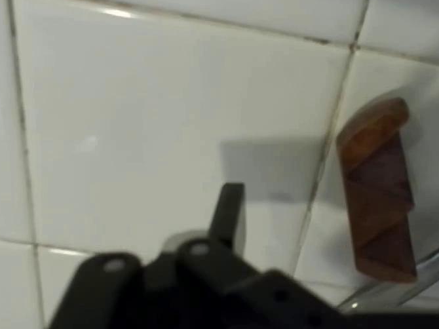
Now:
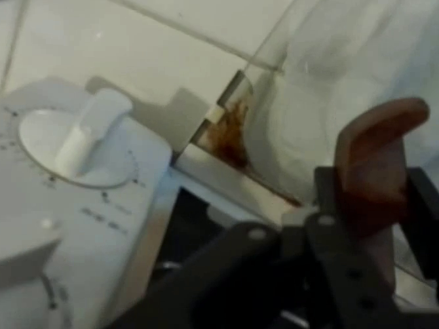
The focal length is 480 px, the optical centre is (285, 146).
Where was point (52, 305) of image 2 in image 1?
out of view
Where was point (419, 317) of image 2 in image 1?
on the gripper
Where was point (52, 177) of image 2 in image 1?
out of view
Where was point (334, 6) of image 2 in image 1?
out of view
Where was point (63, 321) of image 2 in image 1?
out of view
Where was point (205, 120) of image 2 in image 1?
out of view
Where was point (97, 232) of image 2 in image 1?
out of view
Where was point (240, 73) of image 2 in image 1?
out of view
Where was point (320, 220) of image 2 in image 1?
on the gripper
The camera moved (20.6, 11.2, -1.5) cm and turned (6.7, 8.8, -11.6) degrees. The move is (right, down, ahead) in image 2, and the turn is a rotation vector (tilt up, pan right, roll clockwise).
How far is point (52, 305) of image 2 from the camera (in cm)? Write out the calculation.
Same point in image 1: out of view, so can't triangulate
Depth by eye: about 11.5 cm
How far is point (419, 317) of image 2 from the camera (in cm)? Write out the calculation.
Same point in image 1: it moves with the camera, so can't triangulate
Depth by eye: about 9.4 cm
